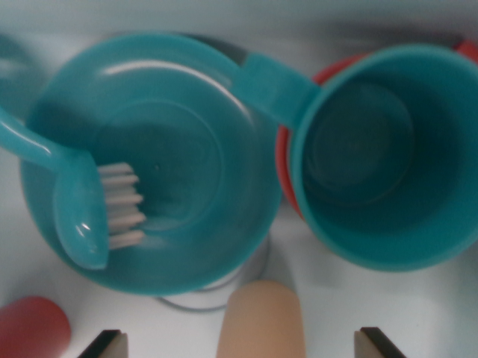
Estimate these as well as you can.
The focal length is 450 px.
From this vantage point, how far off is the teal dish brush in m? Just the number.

0.145

